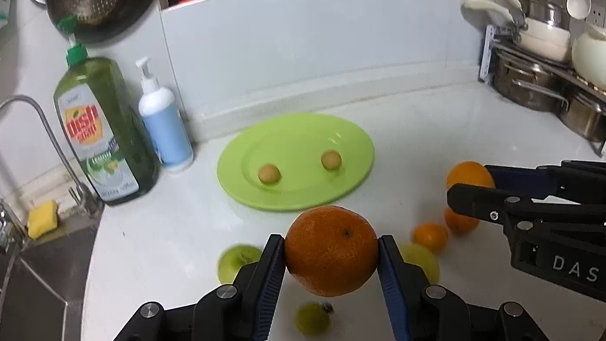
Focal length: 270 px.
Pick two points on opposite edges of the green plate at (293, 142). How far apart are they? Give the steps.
True size ≈ 21.7 cm
Edge pixels: (219, 180), (372, 143)
Apparent size = √((372 − 219)² + (180 − 143)²) = 157 px
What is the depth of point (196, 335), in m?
0.054
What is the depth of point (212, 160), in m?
0.405
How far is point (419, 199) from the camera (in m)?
0.315
